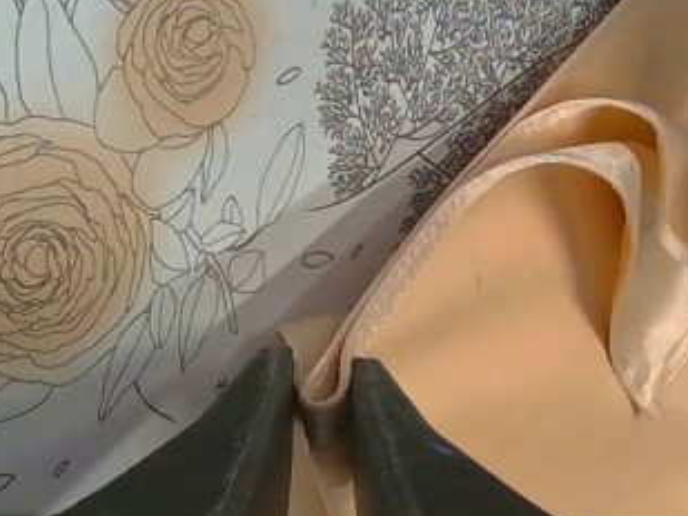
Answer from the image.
**Of the spot at <59, 214> and the spot at <274, 196>, which one is farther from the camera? Reply in plain English.**
The spot at <274, 196>, I'd say.

**Of the spot at <85, 425> and the spot at <537, 239>, which one is farther from the camera? Reply in plain English.**
The spot at <537, 239>, I'd say.

**Of the spot at <52, 497> and the spot at <655, 136>, which one is farther from the camera? Reply in plain English.**
The spot at <655, 136>, I'd say.

**Estimate the distance between the camera and the spot at <499, 98>. No need to be exact. Reply in plain English.**
Approximately 206 mm.

